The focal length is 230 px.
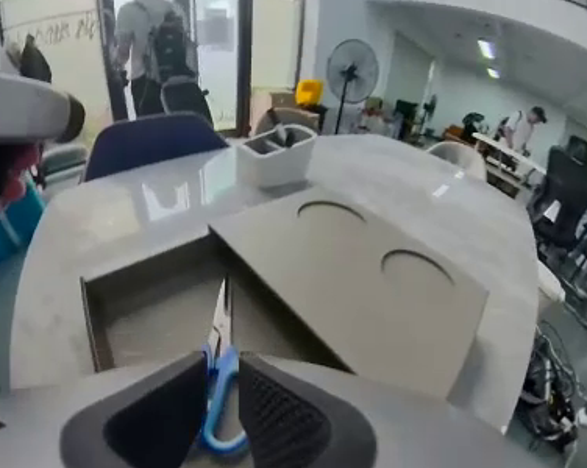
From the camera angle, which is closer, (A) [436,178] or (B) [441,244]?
(B) [441,244]

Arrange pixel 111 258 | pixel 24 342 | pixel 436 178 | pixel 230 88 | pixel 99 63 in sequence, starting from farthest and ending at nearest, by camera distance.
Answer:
pixel 230 88, pixel 99 63, pixel 436 178, pixel 111 258, pixel 24 342

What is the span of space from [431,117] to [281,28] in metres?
5.149

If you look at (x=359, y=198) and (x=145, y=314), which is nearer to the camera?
(x=145, y=314)

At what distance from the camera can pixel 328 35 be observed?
2.882m

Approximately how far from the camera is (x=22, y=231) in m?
0.939

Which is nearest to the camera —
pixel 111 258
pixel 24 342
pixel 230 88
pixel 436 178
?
pixel 24 342

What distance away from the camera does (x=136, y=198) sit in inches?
12.55

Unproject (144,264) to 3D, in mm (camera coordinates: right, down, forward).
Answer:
(-133, 28, 183)

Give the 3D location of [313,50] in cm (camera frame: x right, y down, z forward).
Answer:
(40.0, -253.2, 289.6)

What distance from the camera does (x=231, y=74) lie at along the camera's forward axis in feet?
8.384

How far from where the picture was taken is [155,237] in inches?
10.18

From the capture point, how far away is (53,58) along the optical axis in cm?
109.4

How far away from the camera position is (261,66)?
9.047 ft

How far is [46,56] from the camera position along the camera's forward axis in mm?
1025

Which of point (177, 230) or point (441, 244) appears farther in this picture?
point (441, 244)

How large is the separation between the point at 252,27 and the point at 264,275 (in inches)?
130.58

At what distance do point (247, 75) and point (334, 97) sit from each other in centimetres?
144.3

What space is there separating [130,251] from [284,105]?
3.038 m

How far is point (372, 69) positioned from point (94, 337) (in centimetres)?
356.6

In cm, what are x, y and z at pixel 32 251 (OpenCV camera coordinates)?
(-33.6, 2.3, 18.7)

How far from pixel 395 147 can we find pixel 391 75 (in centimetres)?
500.6

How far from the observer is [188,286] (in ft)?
0.673
